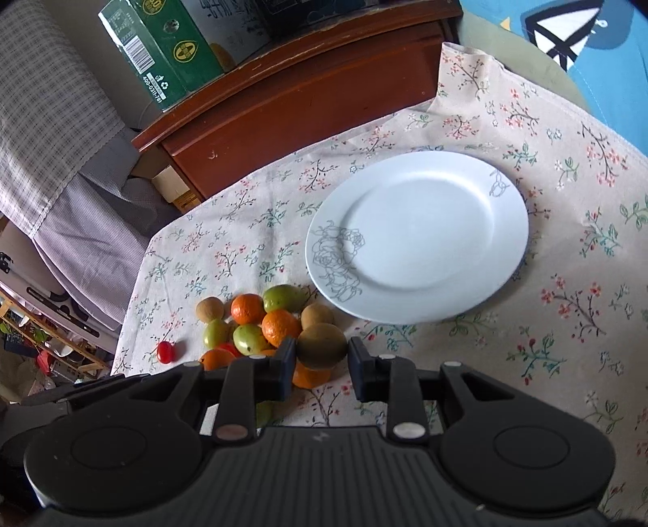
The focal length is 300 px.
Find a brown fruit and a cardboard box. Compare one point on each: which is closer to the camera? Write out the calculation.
Brown fruit: at (322, 343), depth ≈ 13.6 cm
Cardboard box: at (233, 28), depth ≈ 33.1 cm
Comparison: 13.6 < 33.1
Closer: brown fruit
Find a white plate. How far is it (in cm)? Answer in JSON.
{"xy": [421, 235], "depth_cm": 25.1}
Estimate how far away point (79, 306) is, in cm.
67.7
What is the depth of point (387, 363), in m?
0.098
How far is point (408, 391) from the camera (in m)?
0.075
